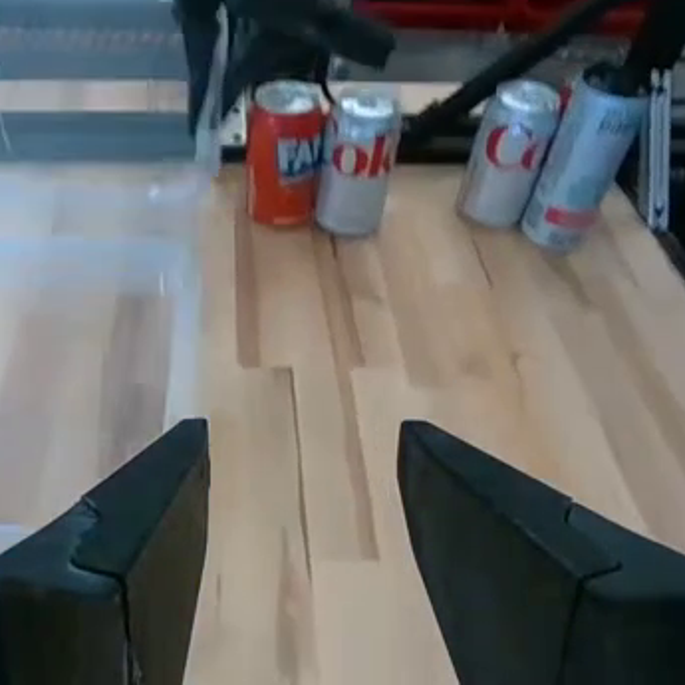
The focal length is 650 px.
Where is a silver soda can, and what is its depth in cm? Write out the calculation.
Pixel: (364, 128)
Edges: (345, 236), (369, 91)
Size in the image = sqrt((369 - 345)^2 + (236 - 91)^2) = 147 px
Actual size ≈ 12.8 cm
Depth = focal length * actual size / size in the image = 650 * 12.8 / 147 = 56.6 cm
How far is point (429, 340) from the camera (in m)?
0.523
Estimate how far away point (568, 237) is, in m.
0.586
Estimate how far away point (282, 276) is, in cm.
56.9
